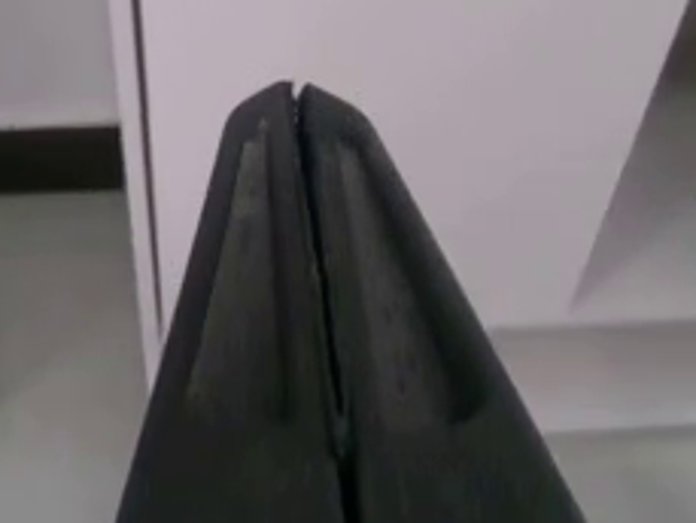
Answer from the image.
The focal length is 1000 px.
Need to know if the point at (472, 259) is further from the camera than the point at (651, 396). -> No
Hey, which is nearer the camera, the point at (393, 59) or the point at (487, 290)? -> The point at (393, 59)
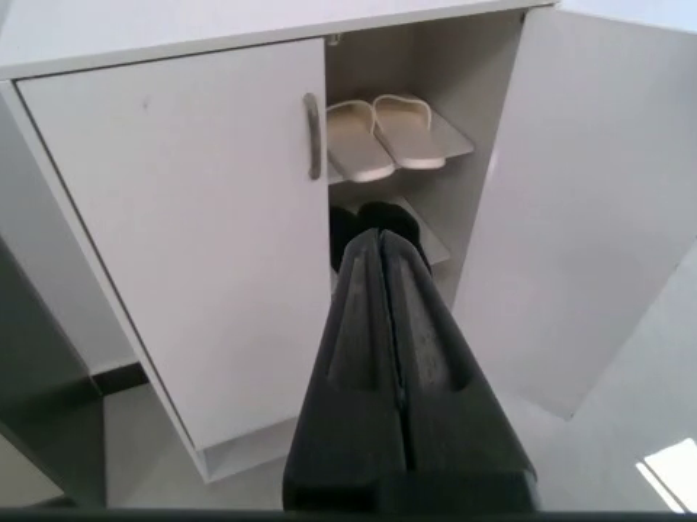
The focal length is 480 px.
Need to know if the point at (532, 270) is further from the camera than the point at (636, 461). -> No
Hey, which is nearer the camera, the point at (491, 277) or the point at (270, 435)? -> The point at (491, 277)
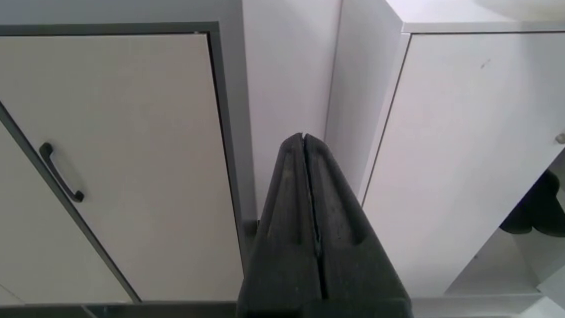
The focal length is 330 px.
Need to know if the point at (405, 228) is further from the camera than the point at (46, 189). -> Yes
Hey, which is nearer the camera, the point at (168, 143) or the point at (88, 295)? -> The point at (168, 143)
